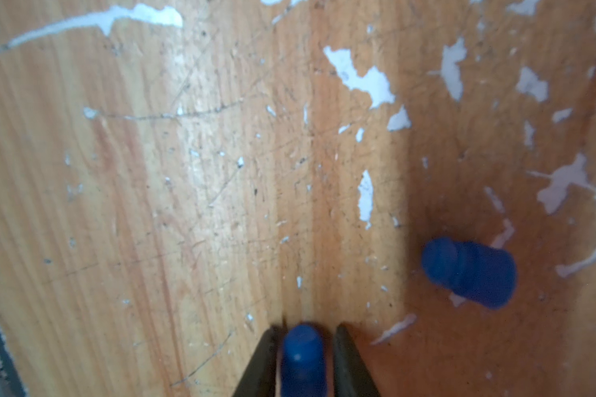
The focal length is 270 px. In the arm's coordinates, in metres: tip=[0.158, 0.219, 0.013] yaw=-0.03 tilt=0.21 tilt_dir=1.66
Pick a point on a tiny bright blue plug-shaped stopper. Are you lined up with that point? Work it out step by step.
Tiny bright blue plug-shaped stopper: pixel (304, 372)
Going straight down, the gripper lands at: (307, 343)
Offset right in the image ≈ -0.001 m
Offset up in the image ≈ 0.000 m
Image right, in the arm's axes = (cos(yaw), sin(yaw)) = (cos(-0.03), sin(-0.03)) = (1.000, -0.030)
Image up, in the arm's axes = (-sin(yaw), cos(yaw)) = (0.030, 1.000)
Move = offset right × image right + offset up × image up = -0.001 × (1.000, -0.030) + 0.000 × (0.030, 1.000) = (-0.001, 0.000) m
New position = tip + move = (0.158, 0.219) + (-0.001, 0.000) = (0.157, 0.219) m
Length of the move = √((-0.001)² + 0.000²) = 0.001 m
Lined up (within 0.02 m)? 0.001 < 0.02, so yes
